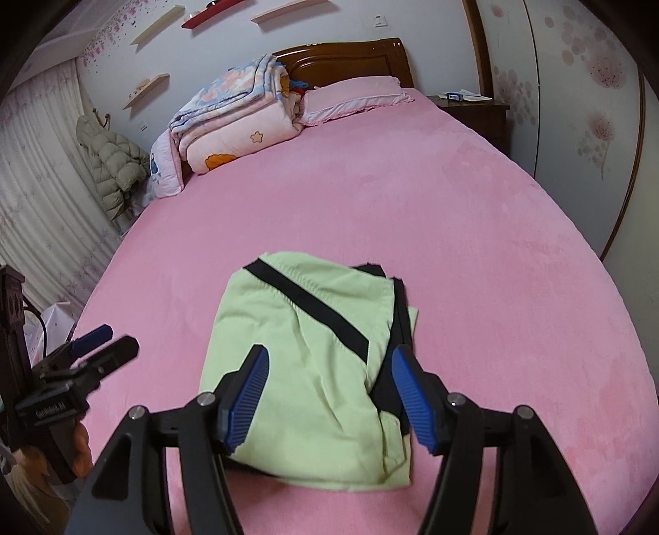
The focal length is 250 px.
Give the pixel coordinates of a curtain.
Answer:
[37,185]

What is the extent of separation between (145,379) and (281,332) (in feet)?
1.10

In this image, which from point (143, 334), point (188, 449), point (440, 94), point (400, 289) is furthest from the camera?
point (440, 94)

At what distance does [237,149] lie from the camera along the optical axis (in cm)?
106.0

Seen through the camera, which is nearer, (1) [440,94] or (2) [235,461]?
(2) [235,461]

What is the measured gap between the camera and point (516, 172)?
45.2cm

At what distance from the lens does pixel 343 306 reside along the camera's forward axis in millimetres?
327

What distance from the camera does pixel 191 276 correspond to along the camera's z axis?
550mm

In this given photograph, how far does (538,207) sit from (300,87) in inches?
59.61

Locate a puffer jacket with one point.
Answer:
(111, 164)

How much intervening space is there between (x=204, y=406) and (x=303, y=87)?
68.27 inches

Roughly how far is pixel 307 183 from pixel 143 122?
2.03 metres

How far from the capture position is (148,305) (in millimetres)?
536

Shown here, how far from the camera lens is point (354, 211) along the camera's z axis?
0.51 m

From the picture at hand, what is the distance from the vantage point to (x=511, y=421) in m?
0.06

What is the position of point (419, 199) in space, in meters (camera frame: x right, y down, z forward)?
(0.185, -0.175, 0.482)

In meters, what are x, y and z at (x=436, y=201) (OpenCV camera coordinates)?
(0.214, -0.166, 0.462)

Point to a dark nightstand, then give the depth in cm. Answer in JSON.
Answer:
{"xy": [473, 107], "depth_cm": 99.9}

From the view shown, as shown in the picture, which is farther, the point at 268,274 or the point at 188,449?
the point at 268,274

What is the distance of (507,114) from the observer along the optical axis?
107.5 centimetres
